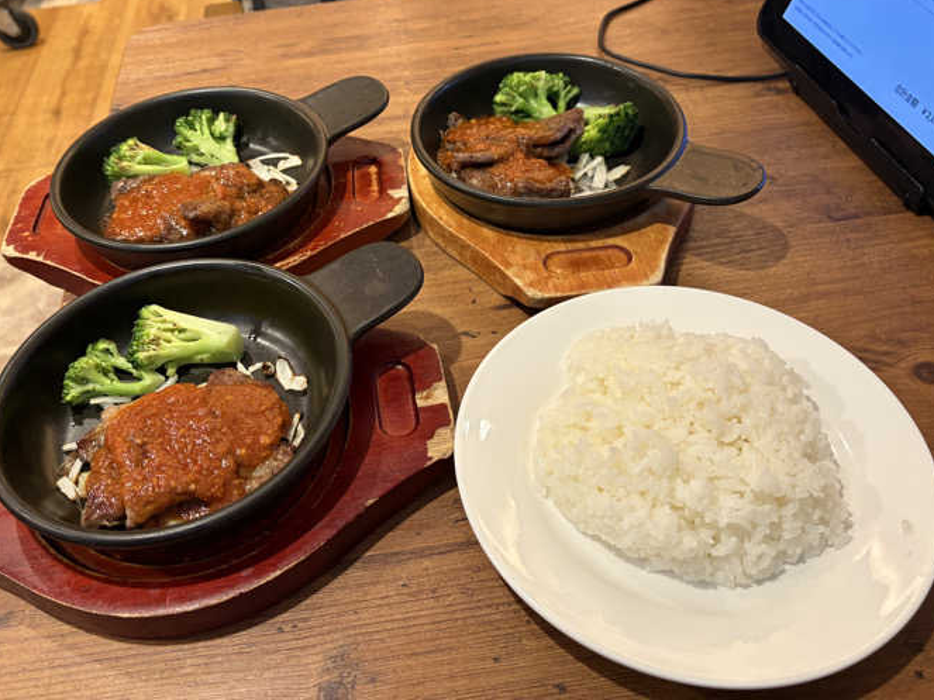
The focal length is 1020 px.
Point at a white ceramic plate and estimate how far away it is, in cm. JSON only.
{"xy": [671, 607], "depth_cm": 40.4}
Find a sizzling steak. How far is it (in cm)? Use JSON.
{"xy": [185, 451], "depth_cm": 45.1}
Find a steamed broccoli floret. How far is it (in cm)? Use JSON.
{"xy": [181, 340], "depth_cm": 50.5}
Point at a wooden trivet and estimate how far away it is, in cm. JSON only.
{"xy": [250, 557], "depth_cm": 43.6}
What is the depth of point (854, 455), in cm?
44.4
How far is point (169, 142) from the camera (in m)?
0.665
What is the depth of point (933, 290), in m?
0.556
